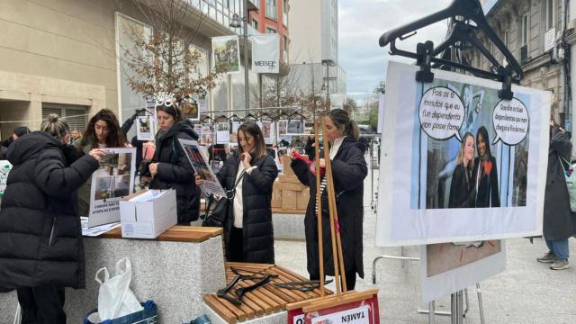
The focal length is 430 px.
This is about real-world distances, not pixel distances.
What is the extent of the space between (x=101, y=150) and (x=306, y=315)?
5.33 feet

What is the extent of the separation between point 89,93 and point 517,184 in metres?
12.9

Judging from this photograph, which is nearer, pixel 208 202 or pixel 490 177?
pixel 490 177

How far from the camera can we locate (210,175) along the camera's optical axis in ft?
10.2

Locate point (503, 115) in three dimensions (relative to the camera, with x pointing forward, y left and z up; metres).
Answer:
(2.04, -1.02, 0.22)

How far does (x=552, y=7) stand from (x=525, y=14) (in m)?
3.28

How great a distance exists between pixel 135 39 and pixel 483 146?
1373 cm

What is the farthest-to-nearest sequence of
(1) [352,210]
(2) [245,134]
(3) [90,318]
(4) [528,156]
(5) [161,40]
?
1. (5) [161,40]
2. (2) [245,134]
3. (1) [352,210]
4. (3) [90,318]
5. (4) [528,156]

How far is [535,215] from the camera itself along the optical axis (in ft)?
7.12

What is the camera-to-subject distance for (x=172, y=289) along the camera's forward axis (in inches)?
107

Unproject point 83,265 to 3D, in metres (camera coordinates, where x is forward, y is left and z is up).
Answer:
(2.74, 1.30, -0.66)

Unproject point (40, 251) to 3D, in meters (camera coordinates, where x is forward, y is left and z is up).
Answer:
(2.56, 1.47, -0.53)

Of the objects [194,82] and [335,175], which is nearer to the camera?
[335,175]

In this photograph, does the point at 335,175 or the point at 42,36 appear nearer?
the point at 335,175

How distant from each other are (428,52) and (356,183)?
1465 mm

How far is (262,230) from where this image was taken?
3684mm

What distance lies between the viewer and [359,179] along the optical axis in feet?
10.1

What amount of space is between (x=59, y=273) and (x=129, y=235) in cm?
44

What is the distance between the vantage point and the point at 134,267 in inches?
110

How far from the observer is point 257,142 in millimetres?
3850

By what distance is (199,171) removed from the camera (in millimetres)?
3232

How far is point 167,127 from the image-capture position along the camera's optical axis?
3645 mm

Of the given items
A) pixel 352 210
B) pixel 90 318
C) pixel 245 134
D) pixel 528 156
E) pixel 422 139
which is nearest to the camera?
pixel 422 139
